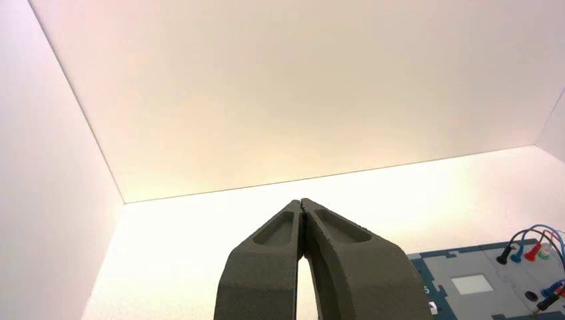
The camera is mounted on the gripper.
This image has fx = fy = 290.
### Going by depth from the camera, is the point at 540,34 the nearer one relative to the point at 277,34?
no

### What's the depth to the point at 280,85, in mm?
559 millimetres

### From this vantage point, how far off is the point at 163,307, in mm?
445 millimetres

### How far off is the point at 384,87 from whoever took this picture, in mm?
601 millimetres

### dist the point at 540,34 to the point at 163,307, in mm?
893 millimetres

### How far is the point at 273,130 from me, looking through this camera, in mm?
609 millimetres

